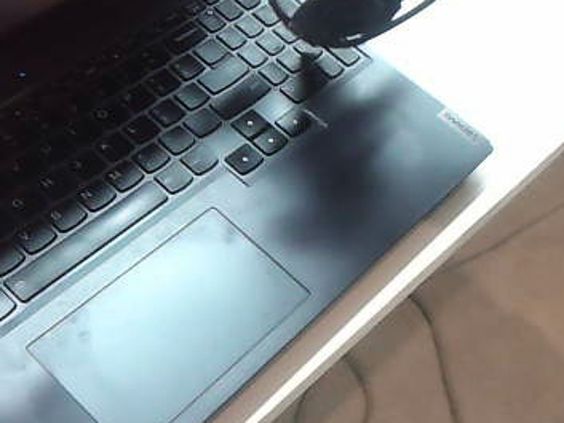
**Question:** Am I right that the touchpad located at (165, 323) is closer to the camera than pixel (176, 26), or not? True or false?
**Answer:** true

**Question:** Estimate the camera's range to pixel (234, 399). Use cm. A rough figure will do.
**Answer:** 36

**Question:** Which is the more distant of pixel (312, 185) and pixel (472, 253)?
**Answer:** pixel (472, 253)

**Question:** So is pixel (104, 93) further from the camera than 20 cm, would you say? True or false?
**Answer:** true

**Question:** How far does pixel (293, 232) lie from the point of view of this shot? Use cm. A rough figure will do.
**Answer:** 40

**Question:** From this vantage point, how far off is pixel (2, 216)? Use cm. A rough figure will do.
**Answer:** 40

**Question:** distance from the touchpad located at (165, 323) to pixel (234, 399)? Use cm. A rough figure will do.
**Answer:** 5

